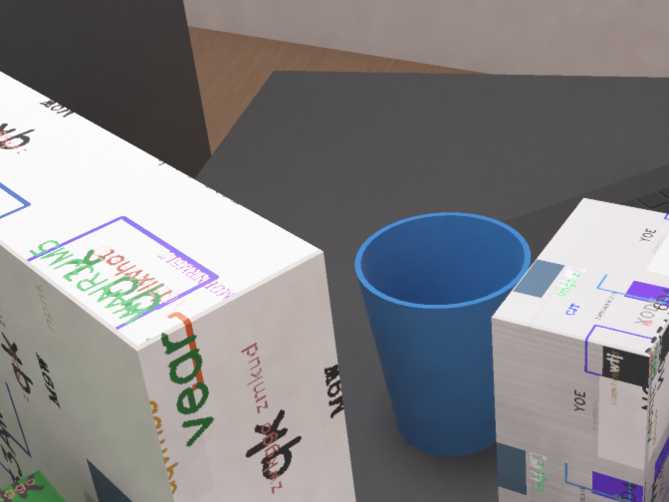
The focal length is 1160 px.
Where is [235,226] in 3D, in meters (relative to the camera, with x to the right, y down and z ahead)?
(-0.026, -0.007, 0.312)

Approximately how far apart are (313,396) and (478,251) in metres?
0.338

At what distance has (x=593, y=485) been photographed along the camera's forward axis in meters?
0.470

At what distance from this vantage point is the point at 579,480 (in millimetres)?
473

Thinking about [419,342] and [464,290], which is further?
[464,290]

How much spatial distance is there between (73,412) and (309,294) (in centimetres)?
8.2

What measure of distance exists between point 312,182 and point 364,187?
44 mm

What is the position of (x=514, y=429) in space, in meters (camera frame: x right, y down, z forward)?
(0.074, 0.074, 0.477)

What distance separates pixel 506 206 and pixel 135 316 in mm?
599

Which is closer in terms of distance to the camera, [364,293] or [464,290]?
[364,293]

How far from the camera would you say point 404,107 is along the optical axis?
101.3cm

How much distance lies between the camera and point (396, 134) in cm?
96.9

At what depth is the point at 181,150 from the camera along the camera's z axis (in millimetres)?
1124

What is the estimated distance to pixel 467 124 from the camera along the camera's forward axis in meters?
0.973

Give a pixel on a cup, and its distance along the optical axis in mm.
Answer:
(440, 339), 578 mm

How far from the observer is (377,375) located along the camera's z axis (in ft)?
2.302

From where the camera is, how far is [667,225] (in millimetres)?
493
